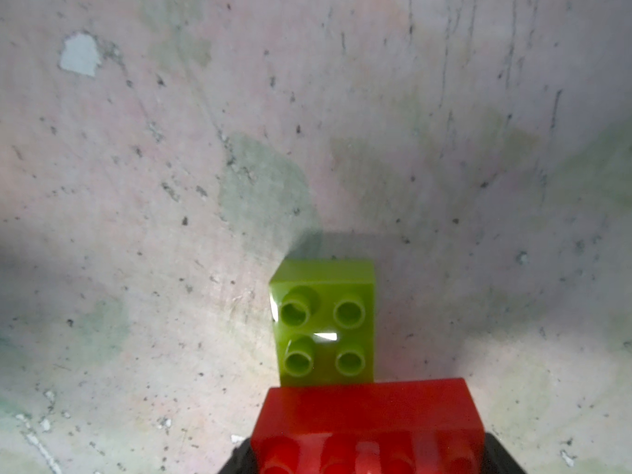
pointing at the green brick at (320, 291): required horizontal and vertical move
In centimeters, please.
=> That's 1.1 centimeters to the left and 4.5 centimeters up.
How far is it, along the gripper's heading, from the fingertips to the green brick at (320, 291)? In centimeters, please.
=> Still 1.0 centimeters.
